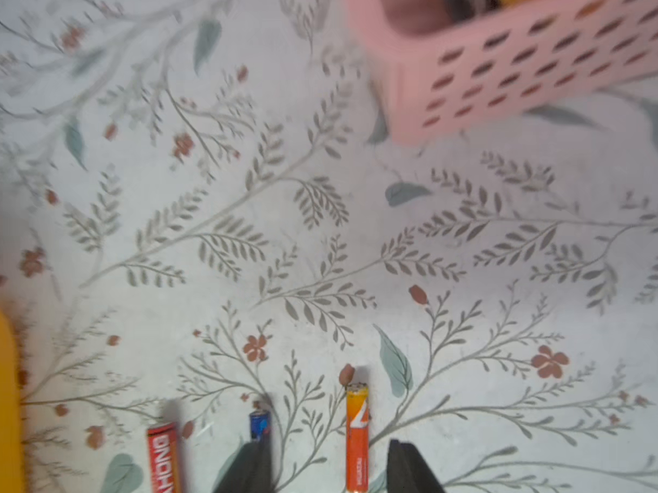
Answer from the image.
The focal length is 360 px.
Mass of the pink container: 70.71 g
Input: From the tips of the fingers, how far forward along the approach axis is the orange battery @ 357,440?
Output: 50 mm.
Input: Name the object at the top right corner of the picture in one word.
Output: Basket
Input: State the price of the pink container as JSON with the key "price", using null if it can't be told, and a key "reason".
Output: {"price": null, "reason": "The price can't be told from the photo."}
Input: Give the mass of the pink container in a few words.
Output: 70.71 g
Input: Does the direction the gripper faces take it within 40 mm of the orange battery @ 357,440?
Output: No.
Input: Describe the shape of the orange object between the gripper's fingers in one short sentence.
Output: It is a long, thin cylinder.
